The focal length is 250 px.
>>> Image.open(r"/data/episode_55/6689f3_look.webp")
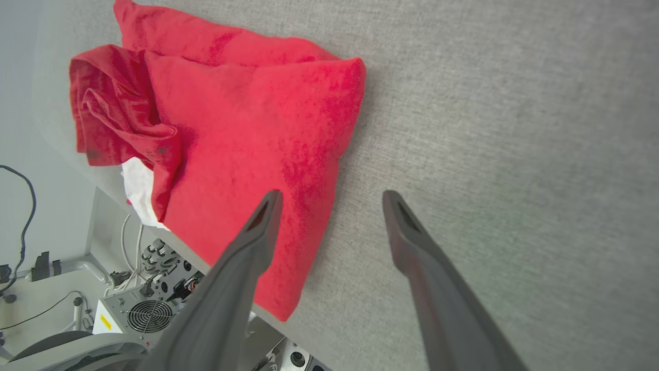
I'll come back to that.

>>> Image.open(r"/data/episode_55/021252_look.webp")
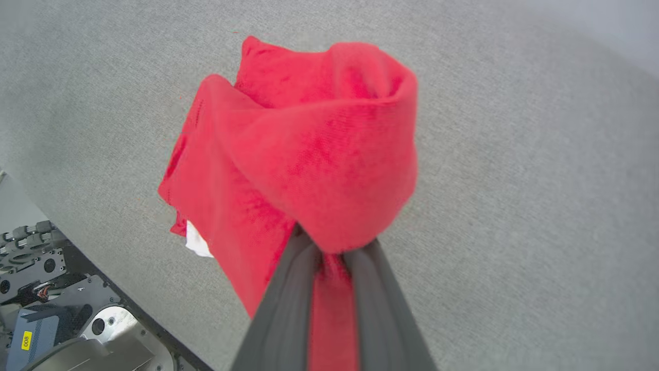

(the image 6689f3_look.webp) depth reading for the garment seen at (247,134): 15 cm
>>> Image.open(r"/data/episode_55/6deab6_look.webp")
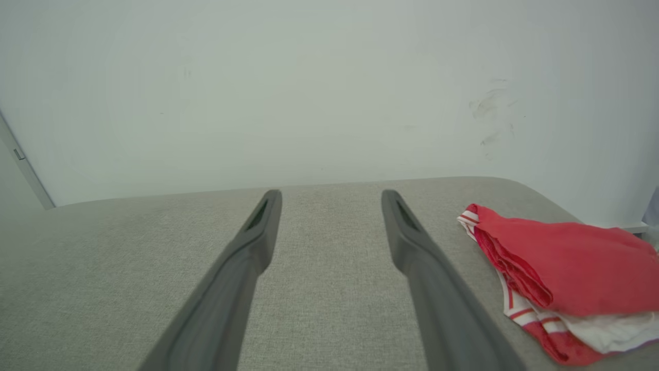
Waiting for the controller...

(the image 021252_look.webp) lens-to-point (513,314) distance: 20 cm
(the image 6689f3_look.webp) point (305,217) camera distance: 14 cm
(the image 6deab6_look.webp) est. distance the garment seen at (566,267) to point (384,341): 18 cm
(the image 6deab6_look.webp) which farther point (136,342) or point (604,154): Point (604,154)
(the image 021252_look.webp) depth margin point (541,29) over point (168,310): 4 cm
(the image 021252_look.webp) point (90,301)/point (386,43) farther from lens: Point (90,301)
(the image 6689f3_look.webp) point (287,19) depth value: 16 cm
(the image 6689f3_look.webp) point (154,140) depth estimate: 16 cm
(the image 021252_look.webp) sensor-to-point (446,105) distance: 24 cm
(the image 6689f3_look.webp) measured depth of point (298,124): 13 cm
